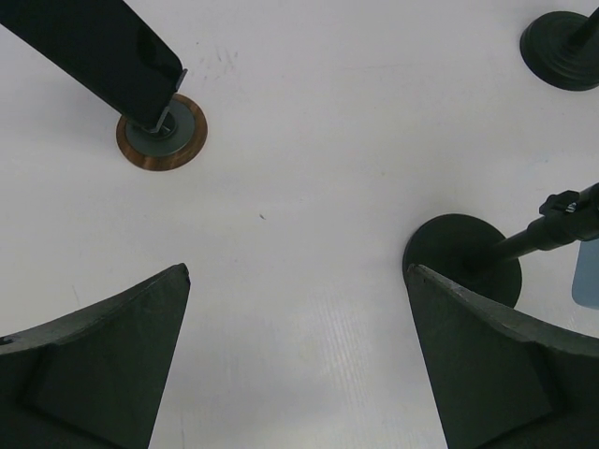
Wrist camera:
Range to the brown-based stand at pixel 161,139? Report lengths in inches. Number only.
14.7
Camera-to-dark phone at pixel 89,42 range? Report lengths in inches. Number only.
10.5
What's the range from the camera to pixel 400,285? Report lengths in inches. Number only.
13.8
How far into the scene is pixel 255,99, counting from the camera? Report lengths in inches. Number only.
16.1
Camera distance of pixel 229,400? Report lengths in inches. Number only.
12.3
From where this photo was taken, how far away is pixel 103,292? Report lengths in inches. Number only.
13.2
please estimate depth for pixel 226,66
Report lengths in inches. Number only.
16.6
